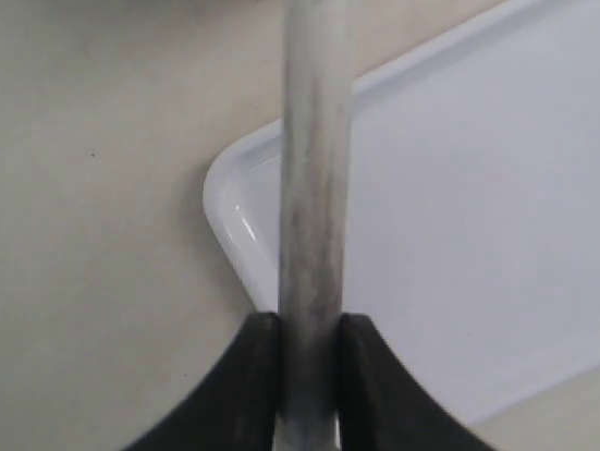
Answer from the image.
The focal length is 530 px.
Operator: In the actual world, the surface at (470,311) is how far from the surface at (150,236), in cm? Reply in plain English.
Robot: Around 17.4 centimetres, point to point.
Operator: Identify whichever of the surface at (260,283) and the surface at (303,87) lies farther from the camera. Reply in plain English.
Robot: That would be the surface at (260,283).
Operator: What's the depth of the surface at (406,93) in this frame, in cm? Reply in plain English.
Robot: It's 26.5 centimetres away.
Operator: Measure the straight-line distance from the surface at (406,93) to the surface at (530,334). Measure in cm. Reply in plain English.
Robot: 14.8 centimetres or so.
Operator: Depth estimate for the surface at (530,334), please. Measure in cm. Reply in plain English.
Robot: The camera is 29.4 centimetres from the surface at (530,334).
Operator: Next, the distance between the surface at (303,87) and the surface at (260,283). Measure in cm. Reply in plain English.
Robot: Looks like 19.1 centimetres.
